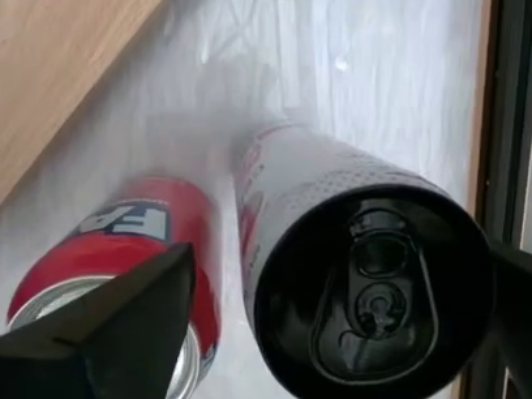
Input: Down or up: in the picture, where is the black-lidded can @ column 368, row 275 compared with the small red can @ column 159, row 213?
Output: Down.
Input: From the camera's view, to reach the small red can @ column 159, row 213, which way must the black-lidded can @ column 368, row 275 travel horizontally?
Output: Left.
Input: Would a robot that picked up the black-lidded can @ column 368, row 275 and carried it to the small red can @ column 159, row 213 need to move it farther from the camera or closer to the camera?
Output: Farther.
